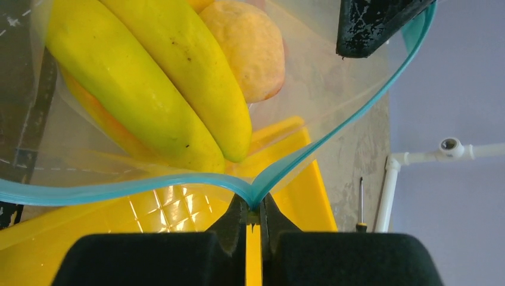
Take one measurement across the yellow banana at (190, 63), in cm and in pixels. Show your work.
True size ≈ 3.4 cm
Opposite edges: (170, 80), (217, 43)
Apparent size = √((217 − 170)² + (80 − 43)²) = 60 px
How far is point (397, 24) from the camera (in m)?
0.09
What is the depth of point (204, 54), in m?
0.14
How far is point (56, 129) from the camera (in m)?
0.24
